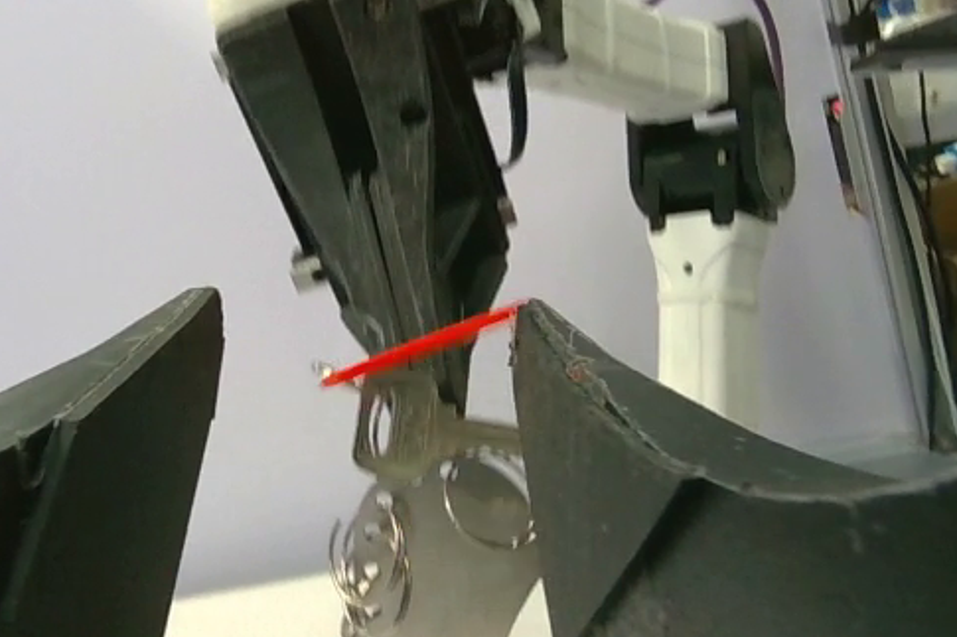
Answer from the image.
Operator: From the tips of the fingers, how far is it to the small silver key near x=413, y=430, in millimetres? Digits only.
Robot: 63
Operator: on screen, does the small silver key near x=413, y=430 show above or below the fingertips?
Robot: below
